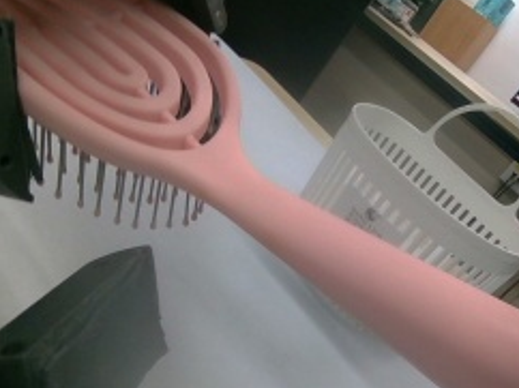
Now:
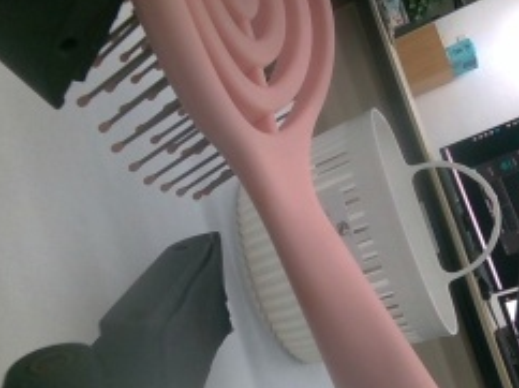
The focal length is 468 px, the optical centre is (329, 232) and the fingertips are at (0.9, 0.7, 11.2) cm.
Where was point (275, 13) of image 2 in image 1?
[165, 72]
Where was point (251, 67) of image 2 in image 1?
[157, 114]
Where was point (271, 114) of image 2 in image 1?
[188, 136]
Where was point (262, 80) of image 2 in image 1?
[170, 118]
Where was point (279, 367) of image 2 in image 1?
[378, 355]
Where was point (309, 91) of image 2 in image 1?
[224, 107]
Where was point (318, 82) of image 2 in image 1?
[228, 99]
